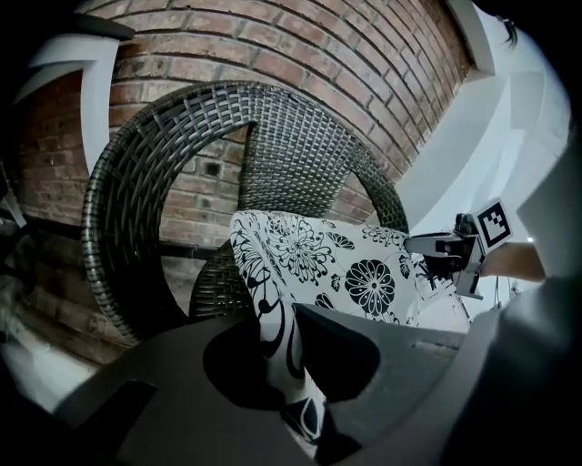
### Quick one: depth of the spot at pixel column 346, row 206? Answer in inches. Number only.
21.7

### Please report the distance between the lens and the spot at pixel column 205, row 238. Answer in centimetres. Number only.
49.2

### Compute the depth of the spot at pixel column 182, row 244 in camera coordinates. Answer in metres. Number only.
0.477

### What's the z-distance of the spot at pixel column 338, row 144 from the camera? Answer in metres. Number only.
0.294

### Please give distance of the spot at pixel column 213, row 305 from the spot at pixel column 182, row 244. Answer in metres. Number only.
0.452

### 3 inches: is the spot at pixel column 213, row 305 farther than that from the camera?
Yes

